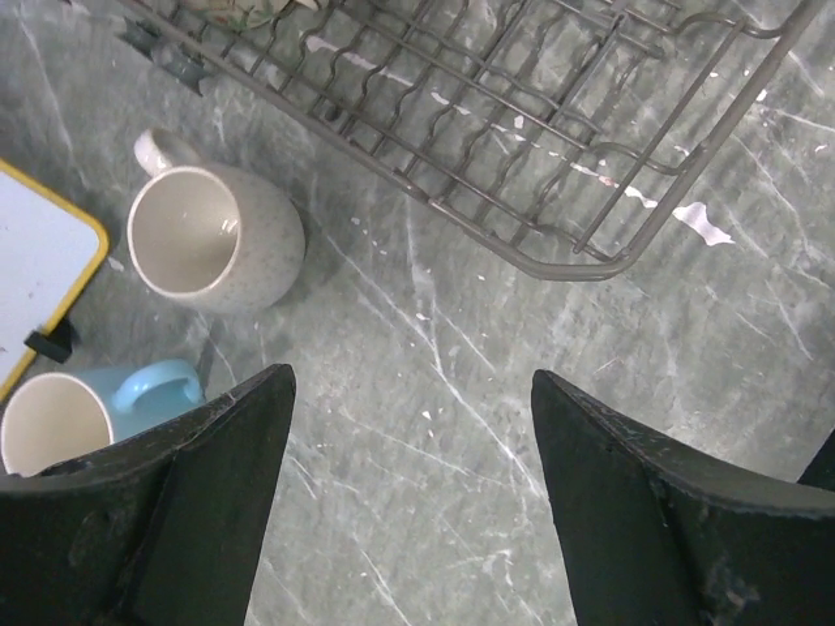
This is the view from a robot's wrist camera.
Operator: Which side of the light blue mug near (61, 416) needs a block so the cream-white mug near (215, 234) can't slide sideways into it, left or right, from the camera's view?
Robot: Right.
Operator: To stop the cream-white mug near (215, 234) from being pushed sideways into the light blue mug near (61, 416), which side of the cream-white mug near (215, 234) should a stopper go on, right or left, as the camera sees it?
Robot: Left.
